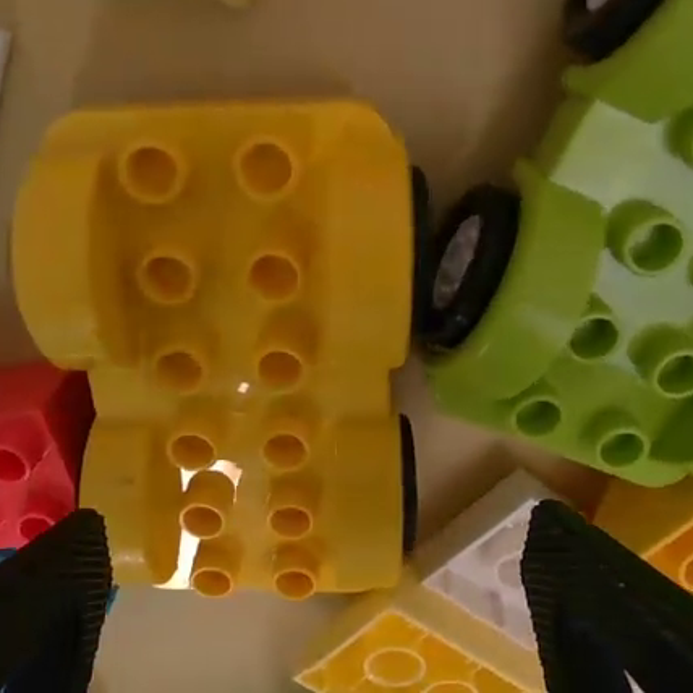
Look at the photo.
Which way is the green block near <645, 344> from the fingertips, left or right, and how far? 5.1 centimetres to the right.
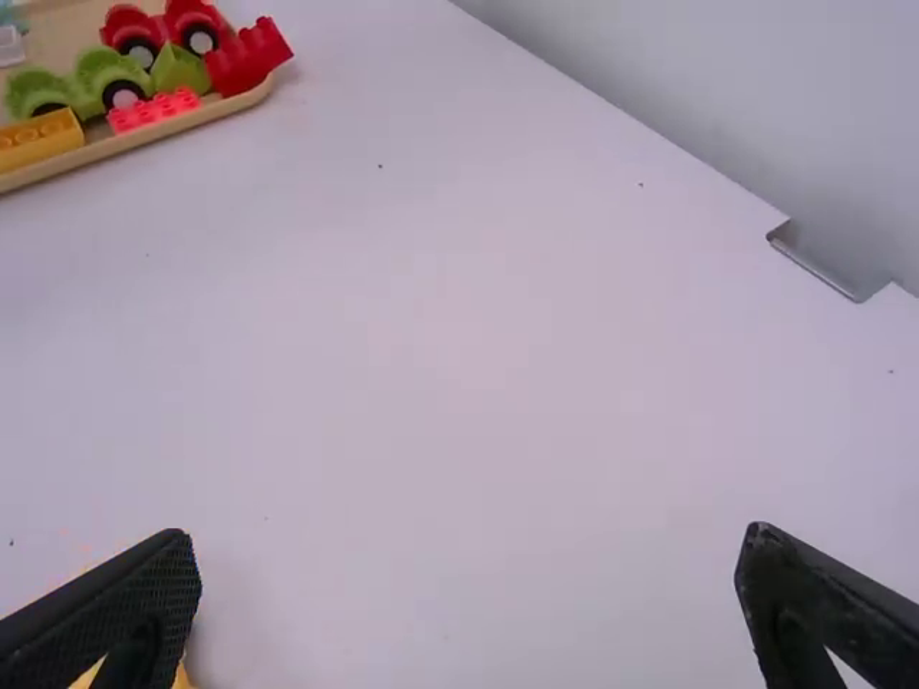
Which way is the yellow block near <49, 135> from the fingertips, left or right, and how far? 27.4 centimetres to the left.
